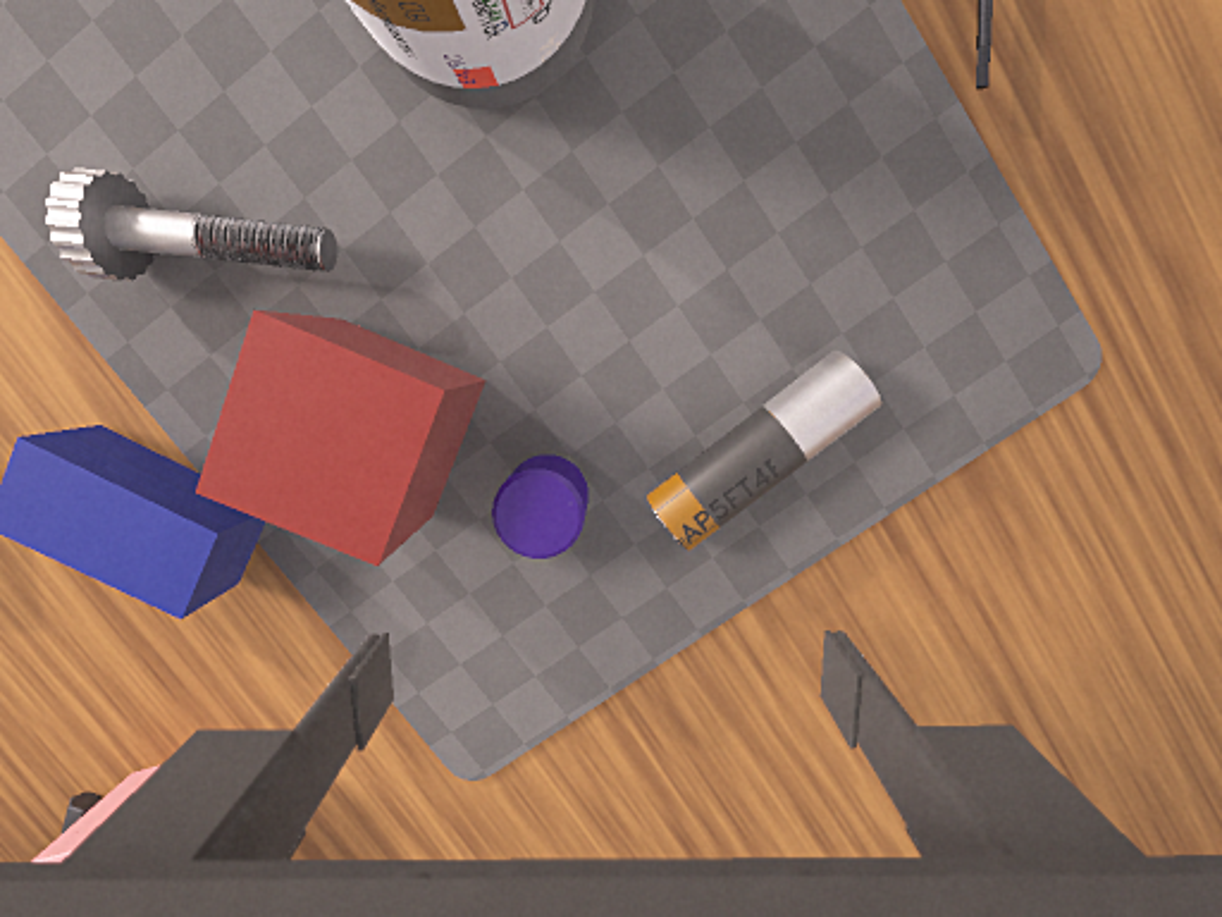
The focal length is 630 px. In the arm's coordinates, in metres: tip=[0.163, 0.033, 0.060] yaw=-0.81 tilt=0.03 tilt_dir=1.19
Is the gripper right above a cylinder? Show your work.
Cylinder: pixel (540, 507)
Going straight down, the gripper lands at: (611, 531)
Error right in the picture ≈ -0.019 m
Error up in the picture ≈ 0.014 m
Picture right, in the arm's axes = (cos(yaw), sin(yaw)) = (cos(-0.81), sin(-0.81)) = (0.689, -0.724)
Picture up, in the arm's axes = (-sin(yaw), cos(yaw)) = (0.724, 0.689)
Move = error right * picture right + error up * picture up = -0.019 * (0.689, -0.724) + 0.014 * (0.724, 0.689) = (-0.003, 0.023) m
New position = tip + move = (0.163, 0.033) + (-0.003, 0.023) = (0.160, 0.056) m
Distance to move = sqrt((-0.003)^2 + 0.023^2) = 0.023 m
Lined up (within 0.02 m)? 0.023 >= 0.02, so no
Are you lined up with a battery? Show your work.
Battery: pixel (764, 450)
Going straight down, the gripper lands at: (611, 531)
Error right in the picture ≈ 0.043 m
Error up in the picture ≈ 0.029 m
Picture right, in the arm's axes = (cos(yaw), sin(yaw)) = (cos(-0.81), sin(-0.81)) = (0.689, -0.724)
Picture up, in the arm's axes = (-sin(yaw), cos(yaw)) = (0.724, 0.689)
Move = error right * picture right + error up * picture up = 0.043 * (0.689, -0.724) + 0.029 * (0.724, 0.689) = (0.051, -0.011) m
New position = tip + move = (0.163, 0.033) + (0.051, -0.011) = (0.214, 0.022) m
Distance to move = sqrt(0.051^2 + (-0.011)^2) = 0.052 m
Lined up (within 0.02 m)? 0.052 >= 0.02, so no
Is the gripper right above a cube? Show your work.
Cube: pixel (337, 433)
Going straight down, the gripper lands at: (611, 531)
Error right in the picture ≈ -0.065 m
Error up in the picture ≈ 0.038 m
Picture right, in the arm's axes = (cos(yaw), sin(yaw)) = (cos(-0.81), sin(-0.81)) = (0.689, -0.724)
Picture up, in the arm's axes = (-sin(yaw), cos(yaw)) = (0.724, 0.689)
Move = error right * picture right + error up * picture up = -0.065 * (0.689, -0.724) + 0.038 * (0.724, 0.689) = (-0.017, 0.073) m
New position = tip + move = (0.163, 0.033) + (-0.017, 0.073) = (0.146, 0.106) m
Distance to move = sqrt((-0.017)^2 + 0.073^2) = 0.075 m
Lined up (within 0.02 m)? 0.075 >= 0.02, so no
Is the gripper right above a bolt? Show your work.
Bolt: pixel (120, 230)
Going straight down, the gripper lands at: (611, 531)
Error right in the picture ≈ -0.131 m
Error up in the picture ≈ 0.090 m
Picture right, in the arm's axes = (cos(yaw), sin(yaw)) = (cos(-0.81), sin(-0.81)) = (0.689, -0.724)
Picture up, in the arm's axes = (-sin(yaw), cos(yaw)) = (0.724, 0.689)
Move = error right * picture right + error up * picture up = -0.131 * (0.689, -0.724) + 0.090 * (0.724, 0.689) = (-0.025, 0.157) m
New position = tip + move = (0.163, 0.033) + (-0.025, 0.157) = (0.138, 0.190) m
Distance to move = sqrt((-0.025)^2 + 0.157^2) = 0.159 m
Lined up (within 0.02 m)? 0.159 >= 0.02, so no
